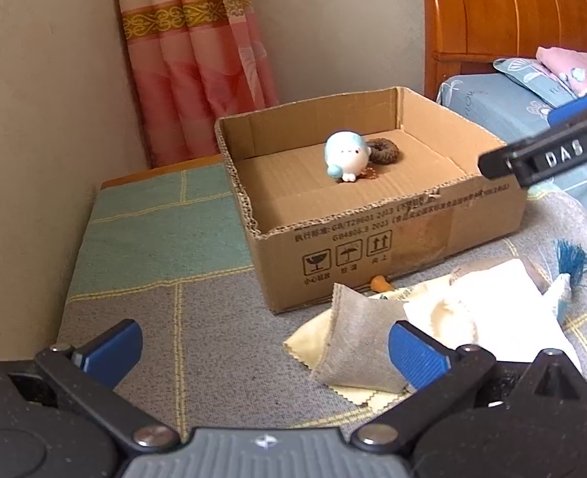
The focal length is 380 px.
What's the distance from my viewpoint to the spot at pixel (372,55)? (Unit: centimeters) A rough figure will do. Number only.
121
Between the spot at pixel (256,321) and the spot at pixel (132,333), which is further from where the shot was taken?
spot at pixel (256,321)
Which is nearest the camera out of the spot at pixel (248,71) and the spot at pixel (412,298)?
spot at pixel (412,298)
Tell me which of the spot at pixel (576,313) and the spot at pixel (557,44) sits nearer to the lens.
spot at pixel (576,313)
